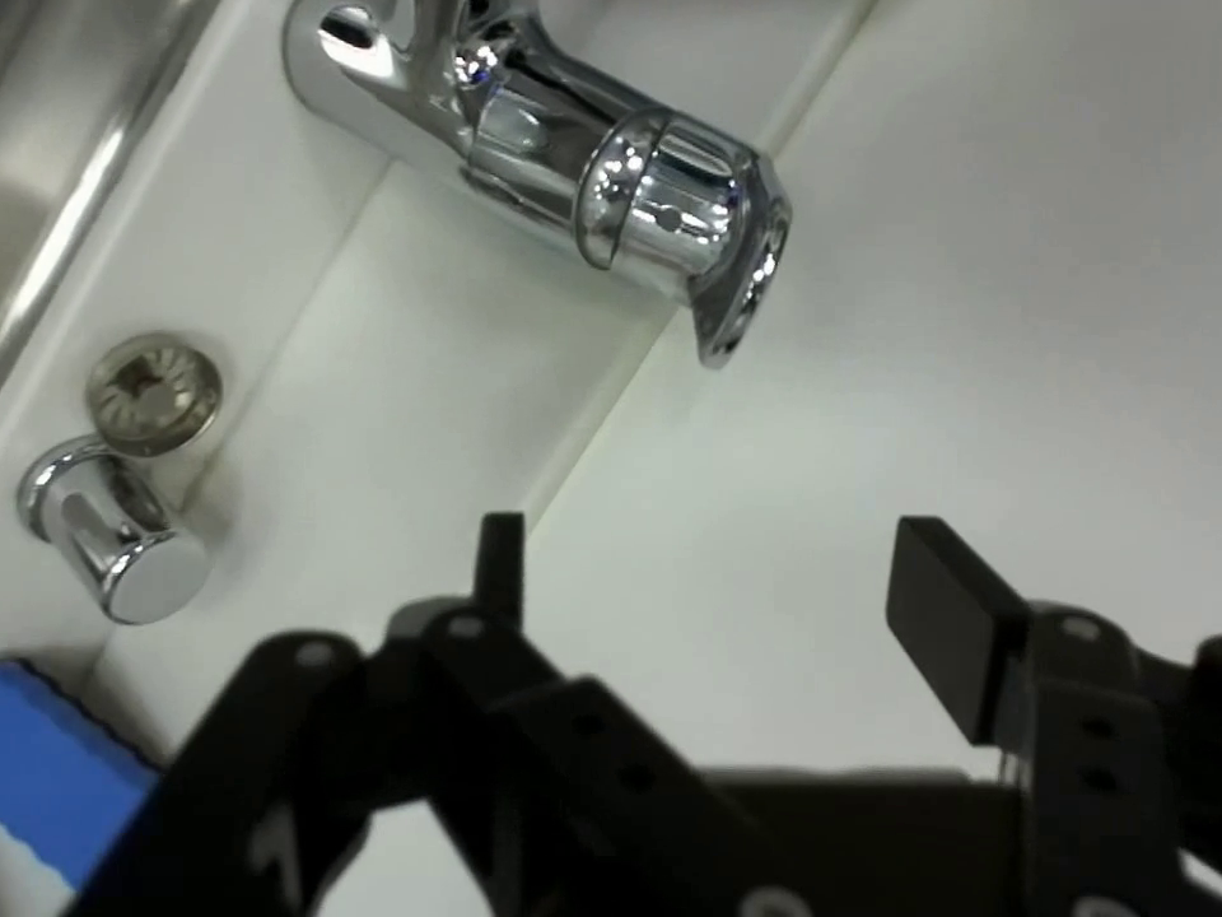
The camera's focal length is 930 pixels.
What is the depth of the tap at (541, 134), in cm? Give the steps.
Real span ≈ 5.1 cm
Endpoints: (494, 207), (587, 64)
Span in pixels = √((587 − 494)² + (207 − 64)²) = 171 px
Depth = focal length × real span ÷ span in pixels = 930 × 5.1 ÷ 171 = 27.7 cm
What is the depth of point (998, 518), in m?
0.289
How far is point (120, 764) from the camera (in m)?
0.389
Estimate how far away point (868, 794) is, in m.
0.094
